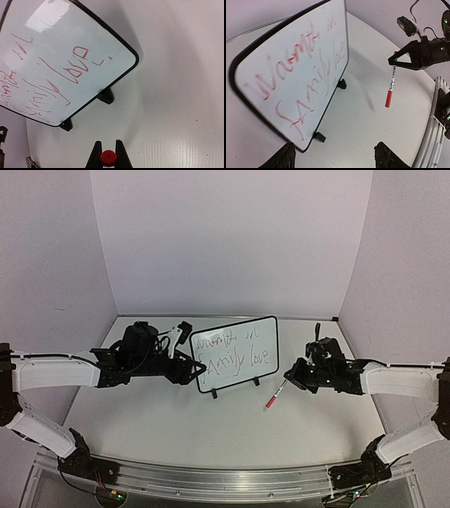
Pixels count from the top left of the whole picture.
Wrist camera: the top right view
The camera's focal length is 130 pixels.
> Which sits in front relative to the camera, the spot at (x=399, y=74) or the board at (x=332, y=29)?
The nearer one is the board at (x=332, y=29).
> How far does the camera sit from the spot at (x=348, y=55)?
Somewhere near 0.37 m.
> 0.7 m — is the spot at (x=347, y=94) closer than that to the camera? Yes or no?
Yes
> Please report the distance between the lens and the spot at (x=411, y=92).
Roughly 0.43 m.
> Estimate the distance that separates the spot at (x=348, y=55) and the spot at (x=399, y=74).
~0.24 m
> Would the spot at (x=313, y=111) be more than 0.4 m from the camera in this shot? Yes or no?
No
